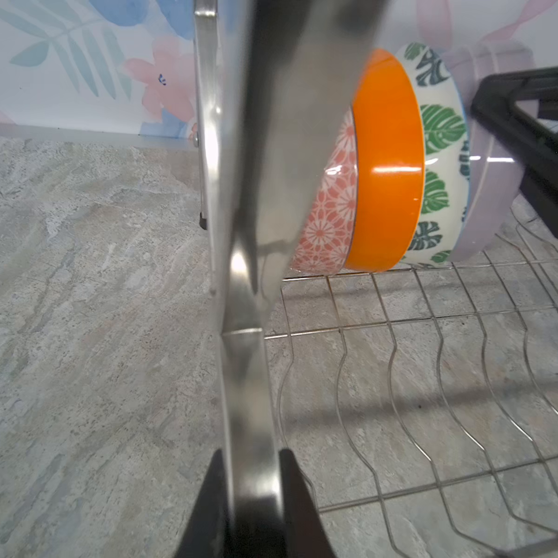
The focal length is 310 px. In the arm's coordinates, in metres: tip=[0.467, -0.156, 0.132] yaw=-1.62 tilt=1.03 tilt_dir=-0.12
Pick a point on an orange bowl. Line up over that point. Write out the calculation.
Orange bowl: pixel (393, 170)
Where the gripper would land: (258, 467)
Gap right in the picture ≈ 0.057 m
Gap up in the picture ≈ 0.104 m
Picture right, in the arm's axes = (cos(yaw), sin(yaw)) = (cos(-1.62), sin(-1.62)) = (-0.049, -0.999)
Picture up, in the arm's axes = (-sin(yaw), cos(yaw)) = (0.999, -0.049)
Move = gap right × picture right + gap up × picture up = 0.057 × (-0.049, -0.999) + 0.104 × (0.999, -0.049) = (0.101, -0.062) m
Goal = tip + move = (0.467, -0.156) + (0.101, -0.062) = (0.568, -0.218) m
Length of the move = √(0.101² + (-0.062)²) = 0.119 m
Lined up to begin with (within 0.02 m)? 0.119 ≥ 0.02, so no
